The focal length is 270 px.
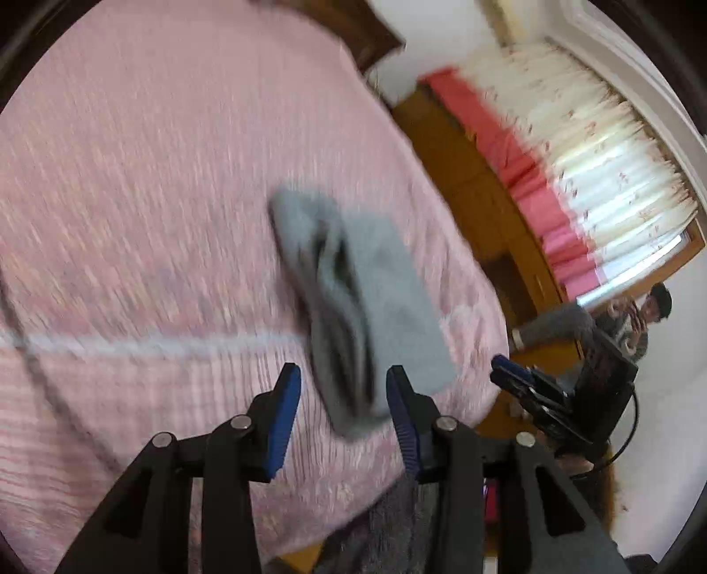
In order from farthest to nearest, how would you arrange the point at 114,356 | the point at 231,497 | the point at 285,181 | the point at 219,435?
1. the point at 285,181
2. the point at 114,356
3. the point at 219,435
4. the point at 231,497

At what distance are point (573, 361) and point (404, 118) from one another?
2.186 m

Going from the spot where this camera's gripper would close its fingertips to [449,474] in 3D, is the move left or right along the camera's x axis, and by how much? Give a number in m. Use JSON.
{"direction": "right", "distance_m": 0.027}

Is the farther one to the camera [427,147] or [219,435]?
[427,147]

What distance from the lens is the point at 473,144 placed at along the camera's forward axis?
158.8 centimetres

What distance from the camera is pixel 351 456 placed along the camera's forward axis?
0.212 meters

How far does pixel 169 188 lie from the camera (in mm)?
184

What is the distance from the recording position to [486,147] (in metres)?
1.622

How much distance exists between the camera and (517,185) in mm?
1534

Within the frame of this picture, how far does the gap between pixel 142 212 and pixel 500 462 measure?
0.254 meters

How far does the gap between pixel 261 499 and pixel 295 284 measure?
0.607 feet

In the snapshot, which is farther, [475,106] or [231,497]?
[475,106]

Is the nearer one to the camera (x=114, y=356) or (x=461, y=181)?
(x=114, y=356)

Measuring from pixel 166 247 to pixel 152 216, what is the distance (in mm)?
31

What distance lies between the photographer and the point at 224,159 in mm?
242

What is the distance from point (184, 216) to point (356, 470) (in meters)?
0.264

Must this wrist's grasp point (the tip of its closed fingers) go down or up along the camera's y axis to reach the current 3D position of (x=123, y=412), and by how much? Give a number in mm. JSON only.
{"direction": "down", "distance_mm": 31}

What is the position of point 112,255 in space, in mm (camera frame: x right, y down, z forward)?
(-158, -31, 134)

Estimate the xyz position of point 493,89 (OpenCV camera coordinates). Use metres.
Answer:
(1.257, -1.771, 1.495)

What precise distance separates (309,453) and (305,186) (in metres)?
0.300

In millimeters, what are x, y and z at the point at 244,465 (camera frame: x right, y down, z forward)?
(-28, 46, 62)

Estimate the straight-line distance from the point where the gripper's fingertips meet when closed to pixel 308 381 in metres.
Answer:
0.097

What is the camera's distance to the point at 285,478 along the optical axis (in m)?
0.164

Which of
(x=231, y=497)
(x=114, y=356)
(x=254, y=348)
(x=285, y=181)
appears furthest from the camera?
(x=285, y=181)

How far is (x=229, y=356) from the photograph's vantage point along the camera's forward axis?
17.7 centimetres

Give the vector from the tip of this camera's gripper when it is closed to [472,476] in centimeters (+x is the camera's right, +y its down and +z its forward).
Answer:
(3.3, 1.0, -7.8)

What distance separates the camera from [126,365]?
0.121m
